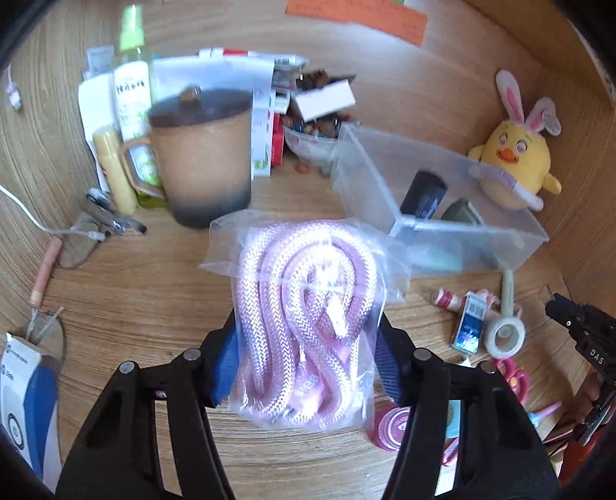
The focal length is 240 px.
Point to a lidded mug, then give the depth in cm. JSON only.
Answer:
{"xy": [200, 153], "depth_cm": 15.1}

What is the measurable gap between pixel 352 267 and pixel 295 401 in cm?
6.5

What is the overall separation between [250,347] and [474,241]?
0.187m

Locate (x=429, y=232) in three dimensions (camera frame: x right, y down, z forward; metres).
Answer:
(0.083, -0.011, 0.147)

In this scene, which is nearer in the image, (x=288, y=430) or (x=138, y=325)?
(x=288, y=430)

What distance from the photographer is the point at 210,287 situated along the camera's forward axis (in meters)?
0.174

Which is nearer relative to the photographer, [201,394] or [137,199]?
[201,394]

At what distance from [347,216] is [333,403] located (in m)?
0.185

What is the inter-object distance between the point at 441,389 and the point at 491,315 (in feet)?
0.571

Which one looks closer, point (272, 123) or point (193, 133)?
point (193, 133)

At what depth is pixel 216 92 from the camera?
16.1 centimetres

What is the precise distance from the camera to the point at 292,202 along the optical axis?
255mm

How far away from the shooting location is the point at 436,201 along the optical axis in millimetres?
146

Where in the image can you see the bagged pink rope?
(308, 323)

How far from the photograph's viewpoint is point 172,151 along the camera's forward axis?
14.3 cm

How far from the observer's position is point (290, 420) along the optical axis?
0.293 ft

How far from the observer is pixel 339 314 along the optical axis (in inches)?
3.81

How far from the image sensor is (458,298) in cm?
18.0

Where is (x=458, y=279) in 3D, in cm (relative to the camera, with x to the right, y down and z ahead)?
(16.0, 3.3, 21.4)
